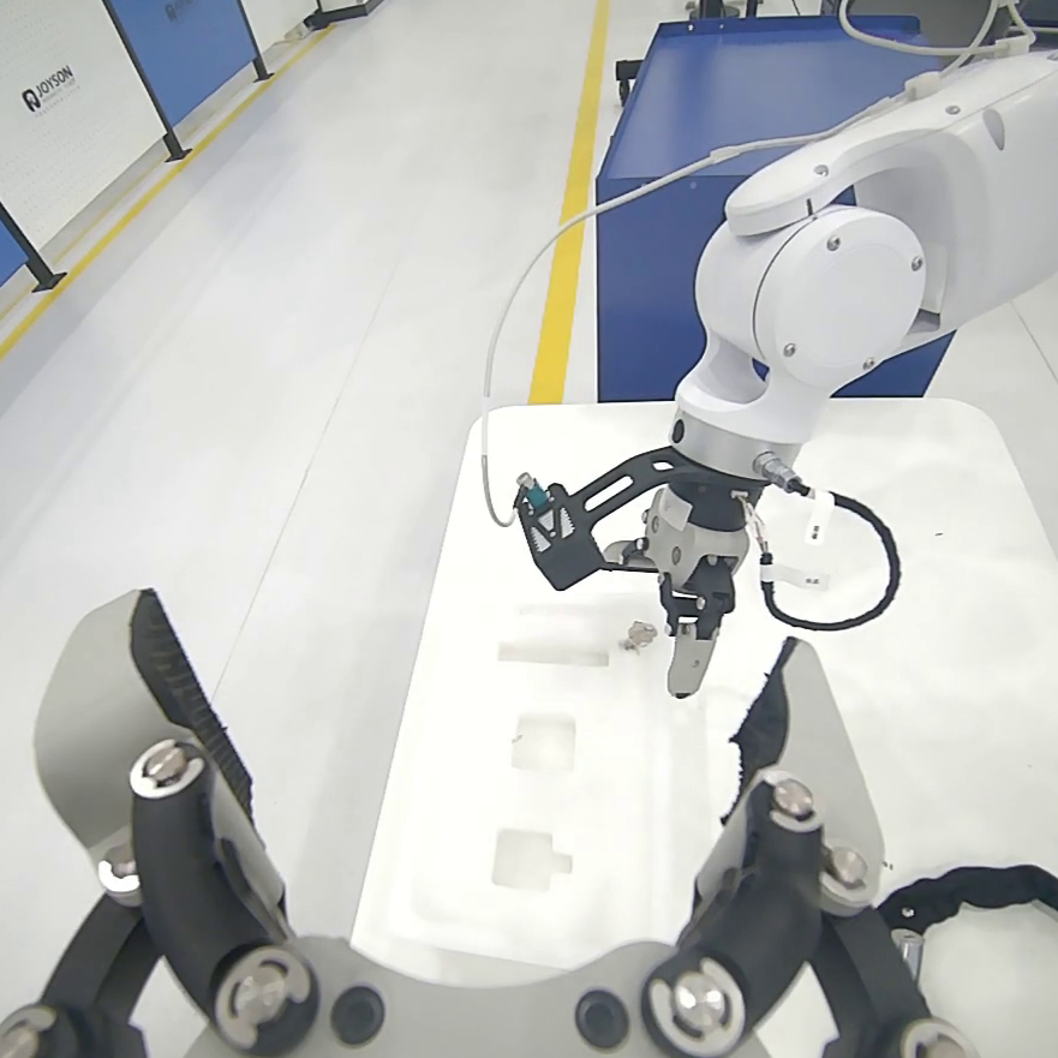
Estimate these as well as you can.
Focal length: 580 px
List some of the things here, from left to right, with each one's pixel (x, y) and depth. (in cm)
1. small metal part: [166, 769]; 8.3 cm
2. blue metal cabinet: [700, 88]; 72.7 cm
3. small metal part: [909, 943]; 34.3 cm

